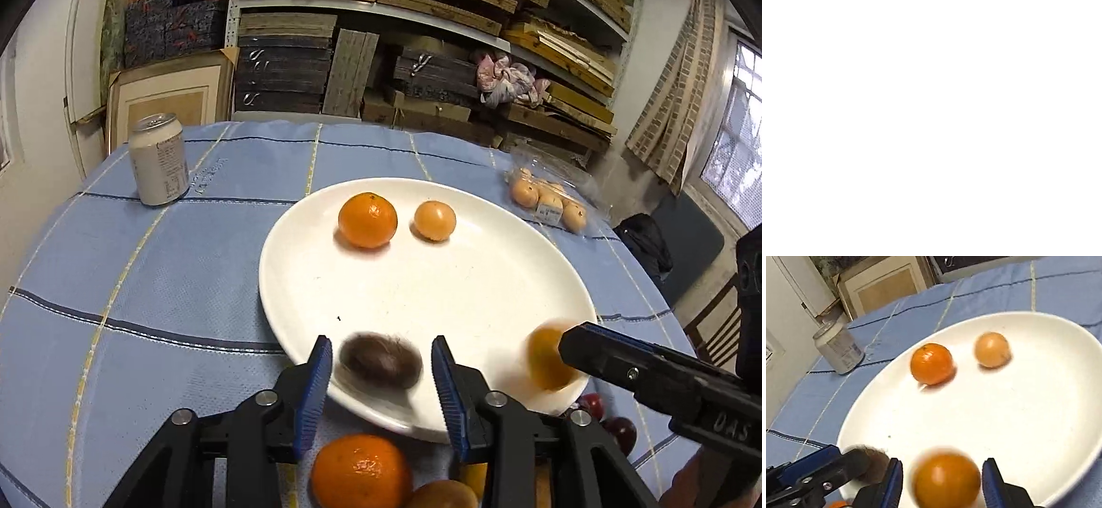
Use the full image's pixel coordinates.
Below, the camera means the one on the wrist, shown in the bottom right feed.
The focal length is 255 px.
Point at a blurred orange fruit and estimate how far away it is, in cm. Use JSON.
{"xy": [947, 485], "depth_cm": 12.1}
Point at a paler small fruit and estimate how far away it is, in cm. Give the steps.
Pixel: (991, 350)
Opposite edges: (983, 332), (999, 367)
Span in pixels = sqrt((999 - 983)^2 + (367 - 332)^2) = 38 px
Physical span ≈ 3.9 cm
Distance from the camera = focal length * physical span / span in pixels = 255 * 3.9 / 38 = 26.2 cm
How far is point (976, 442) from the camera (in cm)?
20.8
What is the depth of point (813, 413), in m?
0.402
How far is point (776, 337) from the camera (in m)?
1.166
